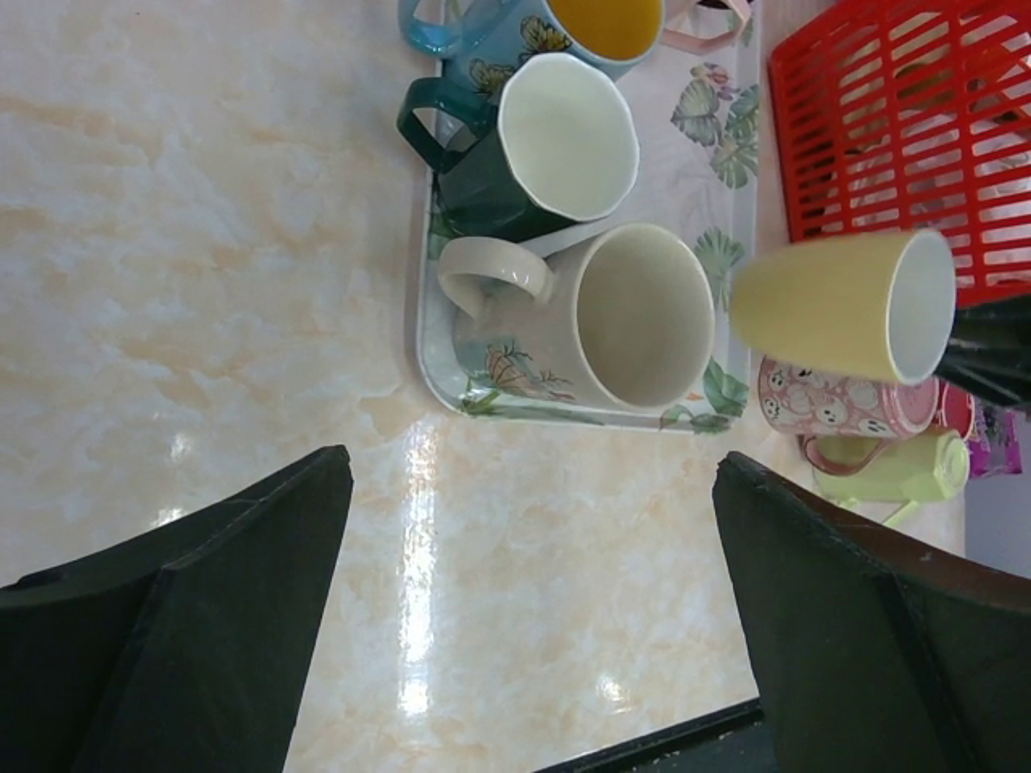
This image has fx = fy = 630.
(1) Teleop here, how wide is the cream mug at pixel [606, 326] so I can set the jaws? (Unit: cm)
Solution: 7.6
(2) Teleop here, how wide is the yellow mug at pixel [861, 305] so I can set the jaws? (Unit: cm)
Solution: 7.5
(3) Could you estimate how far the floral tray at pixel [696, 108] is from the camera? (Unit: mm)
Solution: 529
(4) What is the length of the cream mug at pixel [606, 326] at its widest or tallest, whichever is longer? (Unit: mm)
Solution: 151
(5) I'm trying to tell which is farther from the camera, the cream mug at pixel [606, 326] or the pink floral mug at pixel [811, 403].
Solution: pink floral mug
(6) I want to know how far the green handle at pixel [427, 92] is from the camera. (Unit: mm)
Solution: 292
